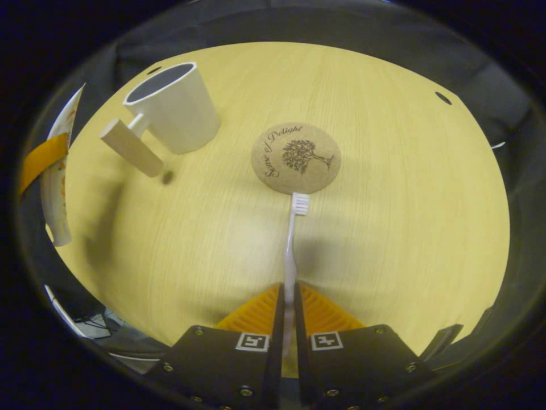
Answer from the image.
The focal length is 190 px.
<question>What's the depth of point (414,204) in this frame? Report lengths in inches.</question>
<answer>5.5 in</answer>
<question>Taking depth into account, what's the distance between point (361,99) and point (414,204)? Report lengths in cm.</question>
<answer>17.0 cm</answer>
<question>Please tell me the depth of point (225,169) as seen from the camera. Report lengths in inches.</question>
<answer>6.1 in</answer>
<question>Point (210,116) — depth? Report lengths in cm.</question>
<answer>14.1 cm</answer>
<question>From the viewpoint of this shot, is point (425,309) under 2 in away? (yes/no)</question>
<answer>no</answer>
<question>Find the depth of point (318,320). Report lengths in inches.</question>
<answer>3.2 in</answer>
